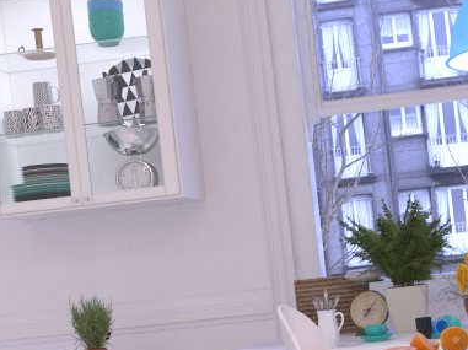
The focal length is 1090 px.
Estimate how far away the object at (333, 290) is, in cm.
438.7
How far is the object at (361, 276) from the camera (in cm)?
427.5
